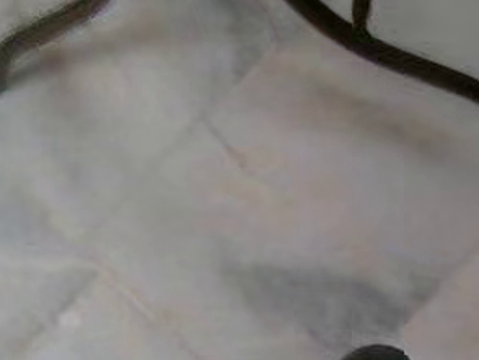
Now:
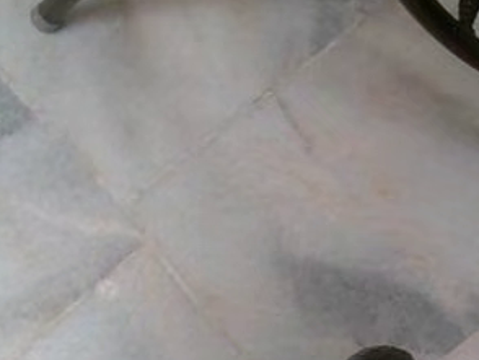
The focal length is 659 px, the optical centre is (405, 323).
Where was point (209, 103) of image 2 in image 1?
[146, 138]
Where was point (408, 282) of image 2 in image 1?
[350, 273]
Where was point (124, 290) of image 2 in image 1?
[86, 319]
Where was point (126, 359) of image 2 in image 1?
out of view
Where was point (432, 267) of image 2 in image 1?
[371, 256]
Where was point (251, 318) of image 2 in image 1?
[208, 327]
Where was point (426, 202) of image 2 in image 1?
[357, 198]
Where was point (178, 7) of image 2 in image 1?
[108, 58]
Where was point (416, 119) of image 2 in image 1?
[338, 126]
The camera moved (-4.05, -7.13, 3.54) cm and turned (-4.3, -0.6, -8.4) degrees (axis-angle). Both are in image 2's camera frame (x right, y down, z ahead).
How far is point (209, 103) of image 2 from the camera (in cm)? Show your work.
Same point in image 1: (146, 138)
Lens distortion: small
With the camera's turn undone = (146, 138) rotated by (4.3, 0.6, 8.4) degrees = (181, 48)
Disparity in y = 48 - 103 = -55 px
Pixels from centre = 48 - 323 = -275 px
Depth = (focal length * move down - pixels from centre * move ahead) / disparity = (659 * (-7.13) - (-275) * 3.54) / (-55) = (-4698.67 - (-973.5)) / (-55) = -3725.17 / (-55) = 67.7 cm
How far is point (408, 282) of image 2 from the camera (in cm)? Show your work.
Same point in image 1: (350, 273)
Lens distortion: small
With the camera's turn undone = (350, 273) rotated by (4.3, 0.6, 8.4) degrees = (368, 216)
Disparity in y = 216 - 282 = -66 px
Pixels from centre = 216 - 323 = -107 px
Depth = (focal length * move down - pixels from centre * move ahead) / disparity = (659 * (-7.13) - (-107) * 3.54) / (-66) = (-4698.67 - (-378.78)) / (-66) = -4319.89 / (-66) = 65.5 cm
